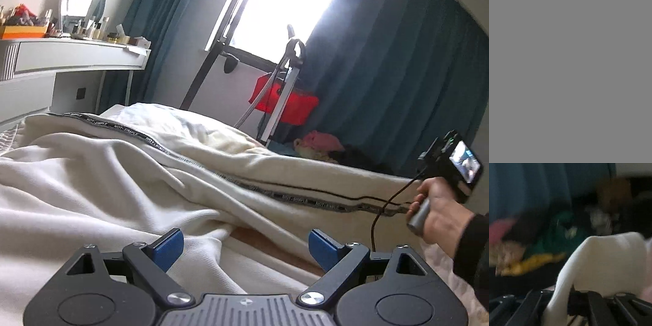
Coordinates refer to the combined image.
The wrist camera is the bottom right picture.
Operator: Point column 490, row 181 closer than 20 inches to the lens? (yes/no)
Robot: no
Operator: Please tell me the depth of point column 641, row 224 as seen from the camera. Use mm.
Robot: I'd say 1052 millimetres.
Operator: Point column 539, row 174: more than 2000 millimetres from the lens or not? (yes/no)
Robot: no
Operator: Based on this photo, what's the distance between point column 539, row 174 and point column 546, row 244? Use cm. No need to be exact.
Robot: Somewhere around 64 centimetres.
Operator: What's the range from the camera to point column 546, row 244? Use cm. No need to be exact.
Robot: The depth is 91 centimetres.
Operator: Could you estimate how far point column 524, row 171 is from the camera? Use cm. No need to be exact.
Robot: It's about 117 centimetres away.
